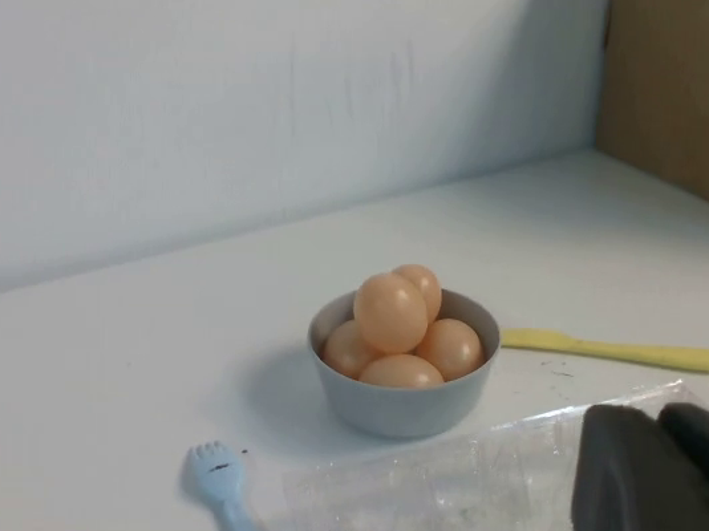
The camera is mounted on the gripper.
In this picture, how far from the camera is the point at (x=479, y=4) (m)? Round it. 0.78 meters
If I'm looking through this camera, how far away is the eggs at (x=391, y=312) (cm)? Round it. 49 centimeters
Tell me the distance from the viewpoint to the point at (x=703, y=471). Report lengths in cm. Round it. 9 centimeters
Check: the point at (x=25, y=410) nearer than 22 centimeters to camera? no
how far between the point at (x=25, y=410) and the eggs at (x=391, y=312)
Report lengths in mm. 252 millimeters
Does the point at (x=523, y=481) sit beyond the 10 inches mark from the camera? yes
